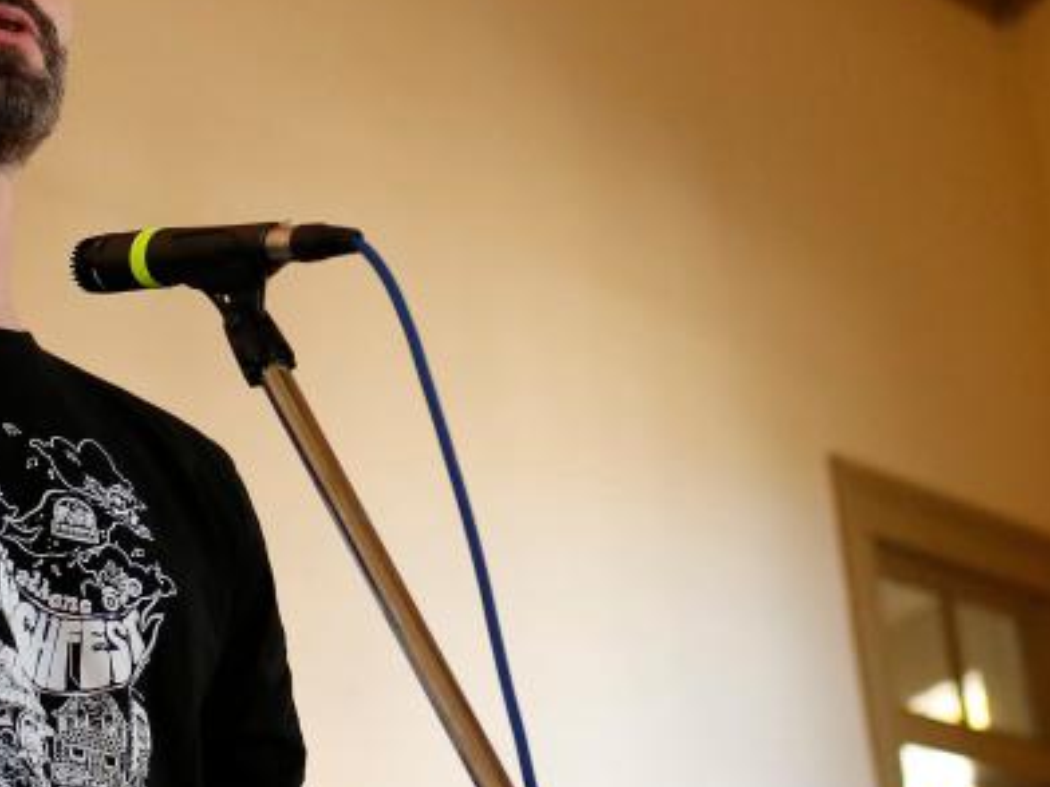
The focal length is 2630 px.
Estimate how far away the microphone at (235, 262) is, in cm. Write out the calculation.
Edge pixels: (70, 264), (366, 247)
True size across the view ≈ 16.6 cm
Apparent size = sqrt((366 - 70)^2 + (264 - 247)^2) = 296 px
Distance = focal length * true size / apparent size = 2630 * 16.6 / 296 = 147.5 cm
